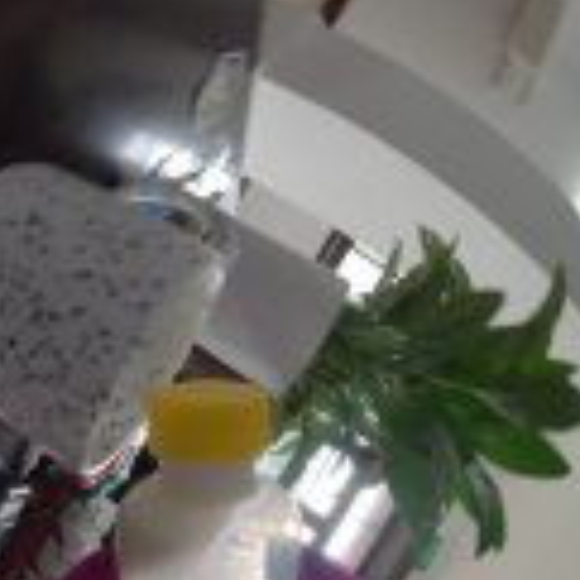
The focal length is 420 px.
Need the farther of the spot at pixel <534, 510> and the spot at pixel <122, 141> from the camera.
The spot at pixel <534, 510>.
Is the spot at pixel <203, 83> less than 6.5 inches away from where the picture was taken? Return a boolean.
False
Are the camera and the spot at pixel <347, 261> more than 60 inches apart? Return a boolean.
True
